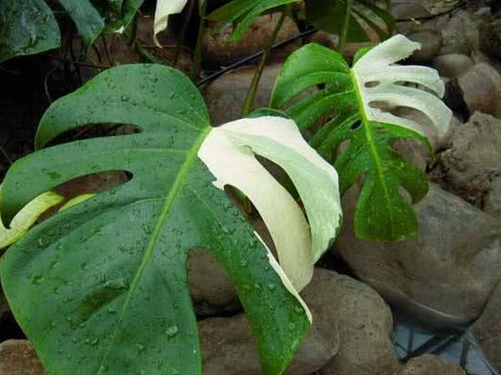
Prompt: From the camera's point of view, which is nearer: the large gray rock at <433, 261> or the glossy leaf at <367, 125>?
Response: The nearer one is the glossy leaf.

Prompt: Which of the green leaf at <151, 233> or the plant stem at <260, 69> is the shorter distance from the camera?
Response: It looks like the green leaf is nearer.

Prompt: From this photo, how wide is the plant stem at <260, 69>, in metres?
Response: Best guess: 0.01 m.

